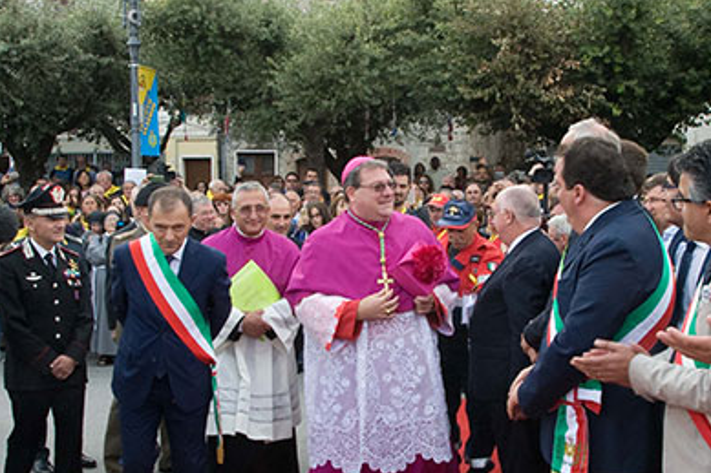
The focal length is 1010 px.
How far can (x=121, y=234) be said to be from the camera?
272 inches

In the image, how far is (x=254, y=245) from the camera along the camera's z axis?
20.9 ft

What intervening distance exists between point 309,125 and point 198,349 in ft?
58.9

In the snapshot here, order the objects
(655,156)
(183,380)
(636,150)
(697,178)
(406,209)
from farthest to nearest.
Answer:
(655,156) > (406,209) > (183,380) > (636,150) > (697,178)

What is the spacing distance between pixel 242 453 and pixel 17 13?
68.5ft

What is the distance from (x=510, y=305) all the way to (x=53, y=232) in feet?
9.50

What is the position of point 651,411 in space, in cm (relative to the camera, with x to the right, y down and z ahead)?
(111, 66, 370)

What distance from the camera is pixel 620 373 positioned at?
3366 millimetres

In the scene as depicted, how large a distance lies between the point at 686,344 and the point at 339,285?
272 centimetres

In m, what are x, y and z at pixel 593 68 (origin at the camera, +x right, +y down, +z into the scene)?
(4.43, -3.11, 18.73)

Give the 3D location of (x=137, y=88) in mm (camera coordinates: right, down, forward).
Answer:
(-3144, -2138, 15004)

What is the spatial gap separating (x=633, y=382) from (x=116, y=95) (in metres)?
23.1

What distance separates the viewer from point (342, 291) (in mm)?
5288

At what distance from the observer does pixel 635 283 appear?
3.68 m

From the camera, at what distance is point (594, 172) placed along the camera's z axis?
3932 millimetres

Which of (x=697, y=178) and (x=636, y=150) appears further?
(x=636, y=150)

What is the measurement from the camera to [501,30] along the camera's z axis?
63.1 ft

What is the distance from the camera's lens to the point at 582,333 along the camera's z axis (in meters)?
3.68

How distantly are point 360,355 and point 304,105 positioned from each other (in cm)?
1758

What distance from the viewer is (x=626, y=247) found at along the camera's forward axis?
3.69 m

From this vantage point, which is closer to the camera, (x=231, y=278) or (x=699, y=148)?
(x=699, y=148)

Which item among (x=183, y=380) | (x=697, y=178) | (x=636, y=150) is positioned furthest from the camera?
(x=183, y=380)

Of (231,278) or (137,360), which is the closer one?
(137,360)
